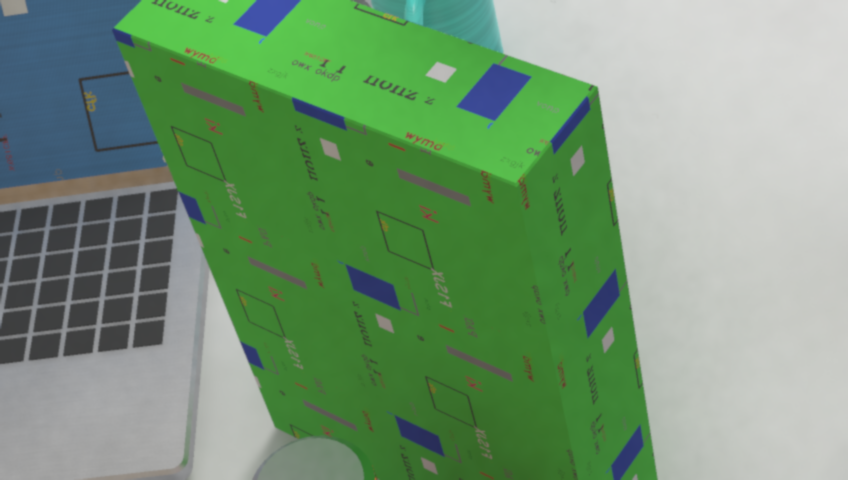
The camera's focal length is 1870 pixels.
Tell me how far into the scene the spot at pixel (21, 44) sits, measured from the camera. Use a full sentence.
The spot at pixel (21, 44) has a depth from the camera of 1034 mm.

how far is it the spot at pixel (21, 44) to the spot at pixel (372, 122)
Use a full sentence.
The distance of the spot at pixel (21, 44) from the spot at pixel (372, 122) is about 414 mm.

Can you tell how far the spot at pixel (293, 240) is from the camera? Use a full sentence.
The distance from the camera to the spot at pixel (293, 240) is 780 mm.

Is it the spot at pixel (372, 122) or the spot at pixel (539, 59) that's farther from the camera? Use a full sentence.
Checking the spot at pixel (372, 122) against the spot at pixel (539, 59), the farther from the camera turns out to be the spot at pixel (539, 59).

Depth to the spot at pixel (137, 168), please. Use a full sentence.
In this image, the depth of the spot at pixel (137, 168) is roughly 1056 mm.

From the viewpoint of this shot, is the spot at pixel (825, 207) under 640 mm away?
No

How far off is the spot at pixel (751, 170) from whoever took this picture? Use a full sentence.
Seen from the camera, the spot at pixel (751, 170) lies at a depth of 1001 mm.

